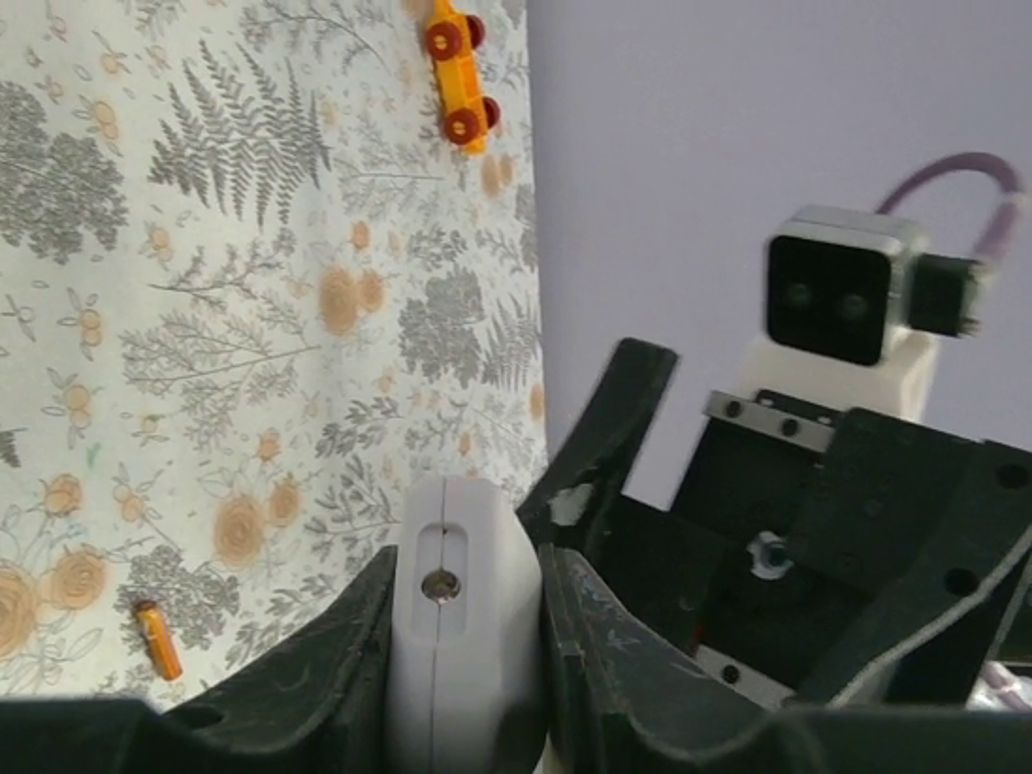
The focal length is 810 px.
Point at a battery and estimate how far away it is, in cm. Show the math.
Pixel: (157, 641)
Edge pixels: (144, 602), (172, 680)
Apparent size = √((172 − 144)² + (680 − 602)²) = 83 px
Physical size ≈ 4.3 cm
Depth = focal length × physical size ÷ apparent size = 810 × 4.3 ÷ 83 = 42.0 cm
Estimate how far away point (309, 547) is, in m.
0.521
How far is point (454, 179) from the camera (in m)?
0.689
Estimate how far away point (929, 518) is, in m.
0.224
